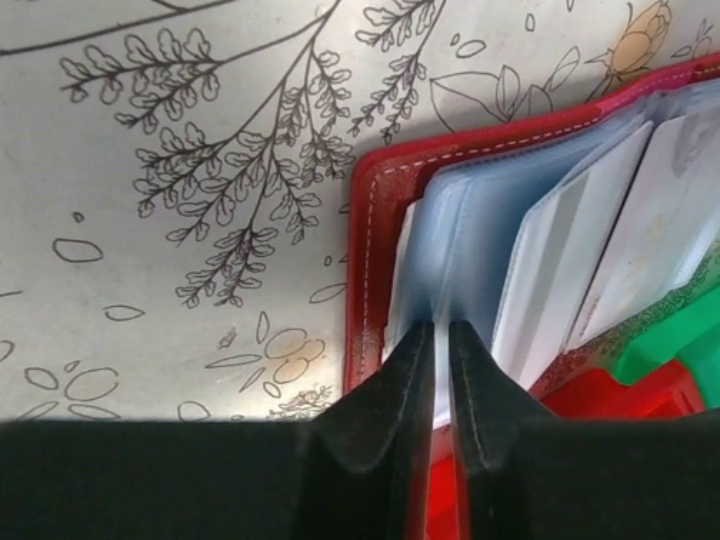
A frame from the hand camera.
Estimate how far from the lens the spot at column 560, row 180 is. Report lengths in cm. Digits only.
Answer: 13.0
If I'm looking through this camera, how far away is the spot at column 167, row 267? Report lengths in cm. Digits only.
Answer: 10.5
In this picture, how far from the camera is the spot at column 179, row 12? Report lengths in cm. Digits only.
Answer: 8.0
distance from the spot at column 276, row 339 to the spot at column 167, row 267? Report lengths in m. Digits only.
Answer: 0.033
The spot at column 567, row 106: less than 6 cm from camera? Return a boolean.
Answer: false
